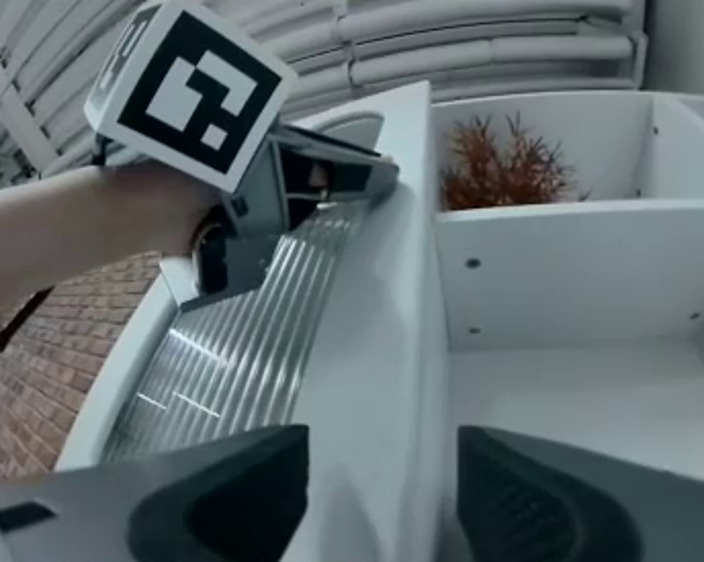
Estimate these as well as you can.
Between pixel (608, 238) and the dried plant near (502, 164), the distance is nineteen centimetres.
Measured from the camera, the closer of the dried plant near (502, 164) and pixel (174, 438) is pixel (174, 438).
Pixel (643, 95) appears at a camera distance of thirty-four centimetres.
